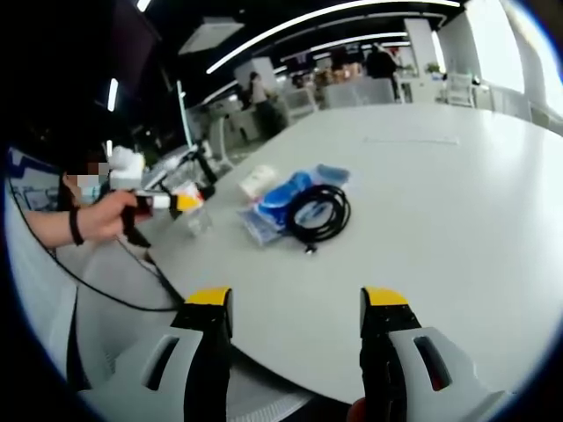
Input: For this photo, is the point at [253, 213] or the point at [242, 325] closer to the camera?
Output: point at [242, 325]
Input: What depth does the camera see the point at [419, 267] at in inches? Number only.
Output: 6.7
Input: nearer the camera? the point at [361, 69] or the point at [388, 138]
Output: point at [388, 138]
